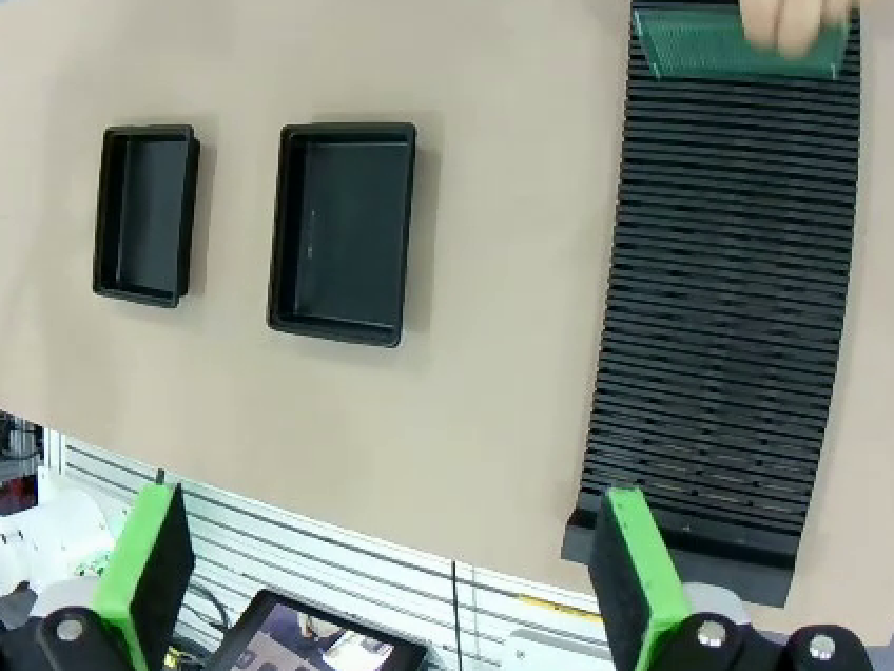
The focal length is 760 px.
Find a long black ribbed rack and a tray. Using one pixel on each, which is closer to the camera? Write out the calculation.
Long black ribbed rack: pixel (739, 180), depth: about 49.3 cm
Tray: pixel (344, 176), depth: about 68.3 cm
Depths: 49.3 < 68.3
Answer: long black ribbed rack
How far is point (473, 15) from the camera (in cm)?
61.3
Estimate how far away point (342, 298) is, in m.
0.690
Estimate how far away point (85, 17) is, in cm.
86.8
